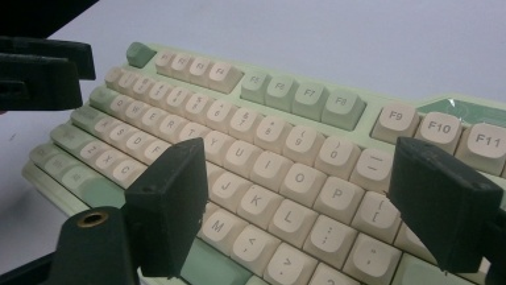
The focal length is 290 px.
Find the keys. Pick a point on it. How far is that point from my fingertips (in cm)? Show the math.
Where the fingertips would meet: at (301, 175), depth: about 11.2 cm
Keys: at (297, 178), depth: about 13.7 cm
Forward = object depth - fingertip depth = 13.7 - 11.2 = 2.5 cm
Right of the fingertips: about 0.0 cm
Down from the fingertips: about 0.3 cm
Distance = sqrt(forward^2 + right^2 + down^2) = sqrt(2.5^2 + 0.0^2 + 0.3^2) = 2.5 cm
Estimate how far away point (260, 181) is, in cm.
14.4
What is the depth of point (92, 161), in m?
0.18
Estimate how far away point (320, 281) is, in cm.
11.1
